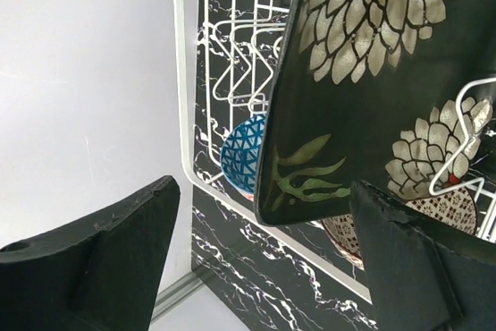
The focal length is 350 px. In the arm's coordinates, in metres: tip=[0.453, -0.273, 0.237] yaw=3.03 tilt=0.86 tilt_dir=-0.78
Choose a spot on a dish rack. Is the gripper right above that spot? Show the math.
Dish rack: pixel (242, 87)
Where the gripper would land: (325, 151)
Error right in the image ≈ -0.245 m
Error up in the image ≈ -0.037 m (as if seen from straight overhead; perspective puts the point's pixel above the landing spot)
Image right, in the arm's axes = (cos(yaw), sin(yaw)) = (cos(3.03), sin(3.03)) = (-0.994, 0.111)
Image up, in the arm's axes = (-sin(yaw), cos(yaw)) = (-0.111, -0.994)
Move = error right × image right + error up × image up = -0.245 × (-0.994, 0.111) + (-0.037) × (-0.111, -0.994) = (0.248, 0.010) m
New position = tip + move = (0.453, -0.273) + (0.248, 0.010) = (0.701, -0.263) m
Length of the move = √(0.248² + 0.010²) = 0.248 m
Lined up (within 0.02 m)? 0.248 ≥ 0.02, so no
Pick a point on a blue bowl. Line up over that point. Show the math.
Blue bowl: pixel (240, 149)
Where the gripper would land: (325, 151)
Error right in the image ≈ -0.149 m
Error up in the image ≈ -0.069 m
Image right, in the arm's axes = (cos(yaw), sin(yaw)) = (cos(3.03), sin(3.03)) = (-0.994, 0.111)
Image up, in the arm's axes = (-sin(yaw), cos(yaw)) = (-0.111, -0.994)
Move = error right × image right + error up × image up = -0.149 × (-0.994, 0.111) + (-0.069) × (-0.111, -0.994) = (0.156, 0.052) m
New position = tip + move = (0.453, -0.273) + (0.156, 0.052) = (0.609, -0.221) m
Length of the move = √(0.156² + 0.052²) = 0.164 m
Already lined up (within 0.02 m)? 0.164 ≥ 0.02, so no
